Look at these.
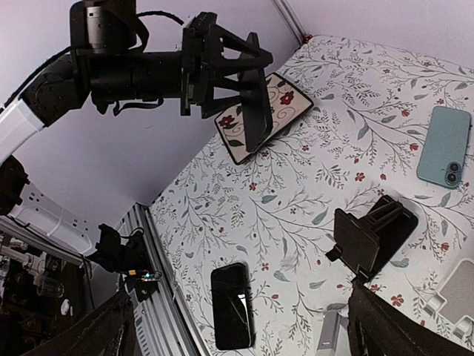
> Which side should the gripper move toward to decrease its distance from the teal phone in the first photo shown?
right
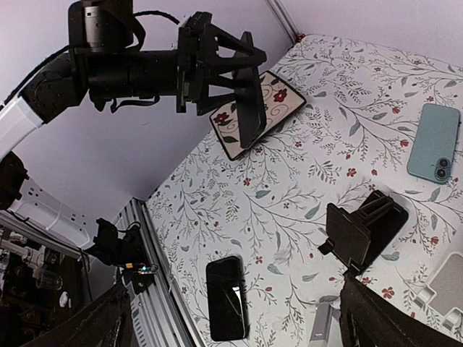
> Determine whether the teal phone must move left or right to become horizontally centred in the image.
left
